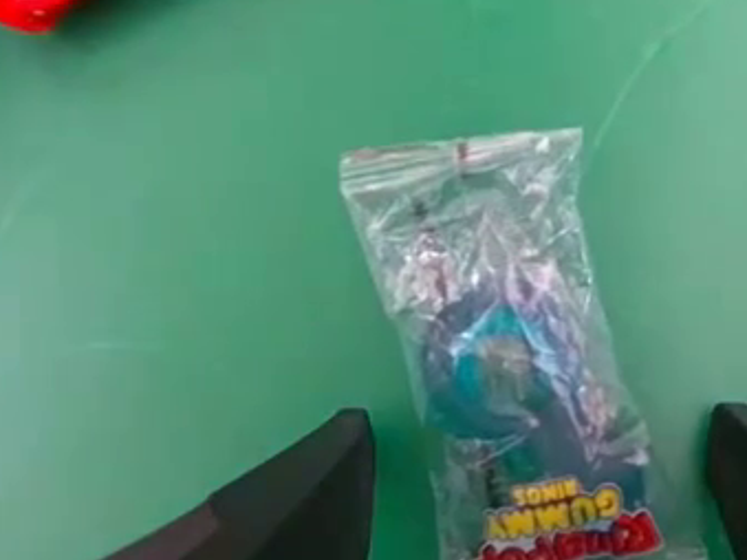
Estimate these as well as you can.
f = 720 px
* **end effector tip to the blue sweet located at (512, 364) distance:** 1.6 cm
